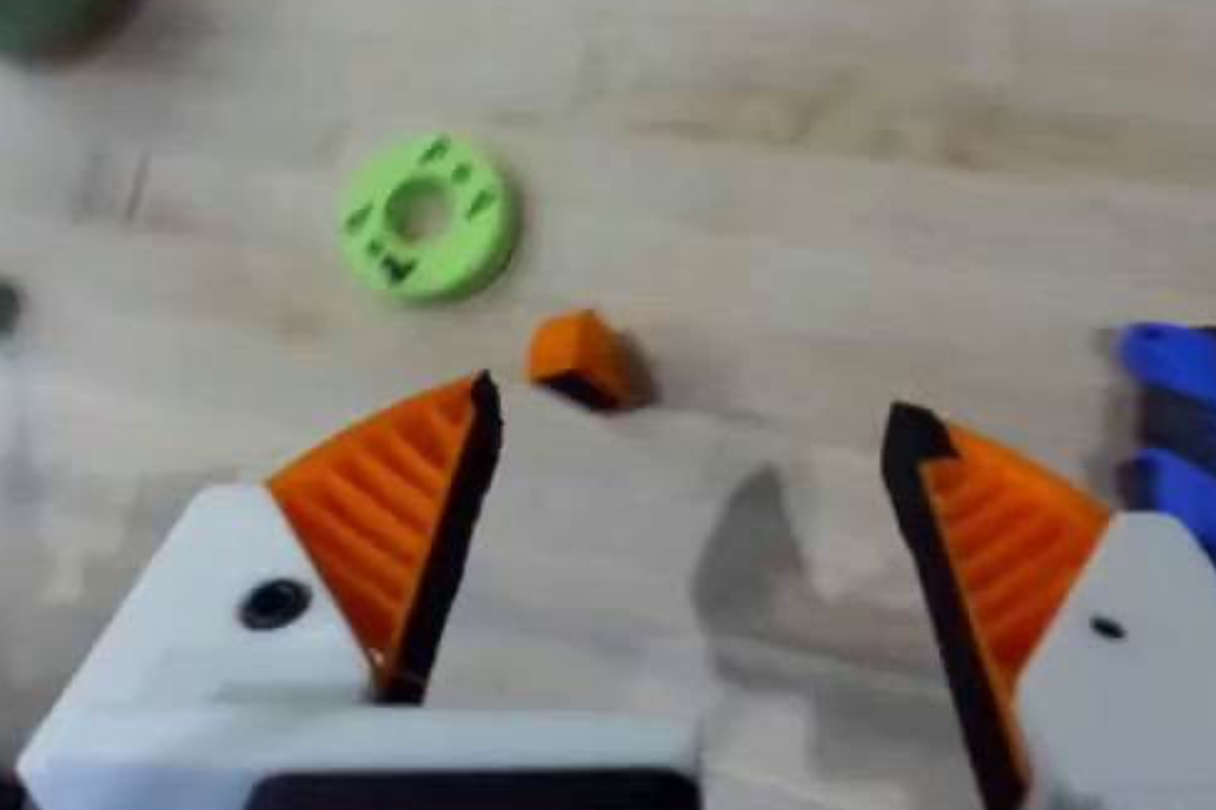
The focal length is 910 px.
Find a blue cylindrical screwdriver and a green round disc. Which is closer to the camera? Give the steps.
Blue cylindrical screwdriver: pixel (1209, 469), depth ≈ 33.3 cm
Green round disc: pixel (427, 215), depth ≈ 46.1 cm
Comparison: 33.3 < 46.1
Closer: blue cylindrical screwdriver
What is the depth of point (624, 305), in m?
0.432
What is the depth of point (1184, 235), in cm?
38.9
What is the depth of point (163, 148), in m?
0.509
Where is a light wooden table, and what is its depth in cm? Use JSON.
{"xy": [873, 155], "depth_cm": 42.6}
